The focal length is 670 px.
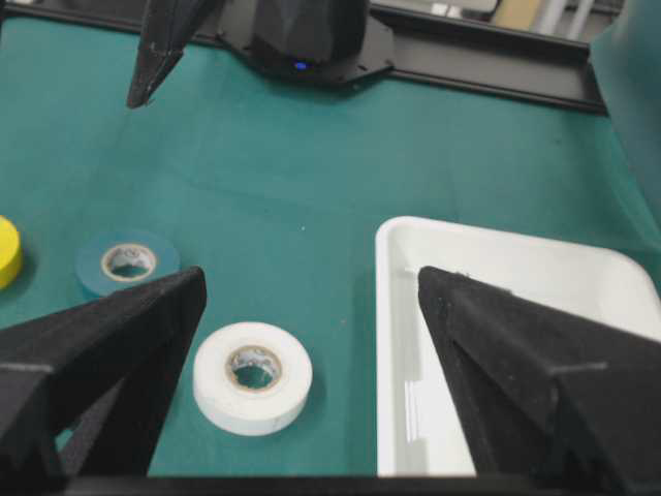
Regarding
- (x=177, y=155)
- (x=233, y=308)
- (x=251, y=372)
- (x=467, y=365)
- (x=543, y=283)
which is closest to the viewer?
(x=467, y=365)

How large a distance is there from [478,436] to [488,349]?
0.019 meters

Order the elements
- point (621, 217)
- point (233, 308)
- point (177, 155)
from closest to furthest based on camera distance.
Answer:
point (233, 308) → point (177, 155) → point (621, 217)

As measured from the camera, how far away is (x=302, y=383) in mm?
422

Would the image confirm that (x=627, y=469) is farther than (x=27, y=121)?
No

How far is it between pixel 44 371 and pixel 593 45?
92.0 centimetres

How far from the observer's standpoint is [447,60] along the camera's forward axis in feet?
2.648

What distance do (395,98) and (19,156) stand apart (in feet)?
1.267

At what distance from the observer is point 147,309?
118mm

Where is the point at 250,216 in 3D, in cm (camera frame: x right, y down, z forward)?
(-6.3, -3.3, 55.1)

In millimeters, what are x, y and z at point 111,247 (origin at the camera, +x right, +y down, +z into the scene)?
(-153, -7, 476)

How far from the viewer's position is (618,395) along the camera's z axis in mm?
81

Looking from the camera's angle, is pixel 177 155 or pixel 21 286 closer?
pixel 21 286

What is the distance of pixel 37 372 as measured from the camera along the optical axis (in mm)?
87

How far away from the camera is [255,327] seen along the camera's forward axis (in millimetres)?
446

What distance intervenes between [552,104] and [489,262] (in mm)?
332

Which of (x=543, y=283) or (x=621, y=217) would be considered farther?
(x=621, y=217)

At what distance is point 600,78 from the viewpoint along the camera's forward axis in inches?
32.35

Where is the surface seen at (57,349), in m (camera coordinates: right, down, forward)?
(-0.039, 0.013, 0.096)

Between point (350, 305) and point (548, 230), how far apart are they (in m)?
0.223

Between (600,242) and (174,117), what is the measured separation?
0.413 metres

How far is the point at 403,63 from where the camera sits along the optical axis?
0.782 meters

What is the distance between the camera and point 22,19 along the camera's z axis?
2.338 ft
